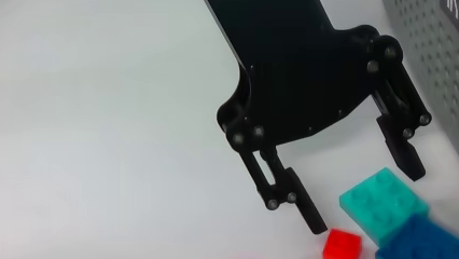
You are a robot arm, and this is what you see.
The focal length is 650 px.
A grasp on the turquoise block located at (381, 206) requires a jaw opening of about 3.2 centimeters.
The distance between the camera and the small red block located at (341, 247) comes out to 32.3 centimeters.
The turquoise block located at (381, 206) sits 32.9 centimeters from the camera.
